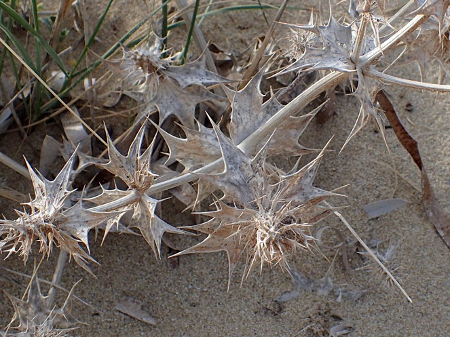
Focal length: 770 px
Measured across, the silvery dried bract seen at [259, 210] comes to 9 centimeters.
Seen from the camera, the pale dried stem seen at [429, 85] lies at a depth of 41 centimeters.
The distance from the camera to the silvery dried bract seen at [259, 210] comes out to 38 centimeters.
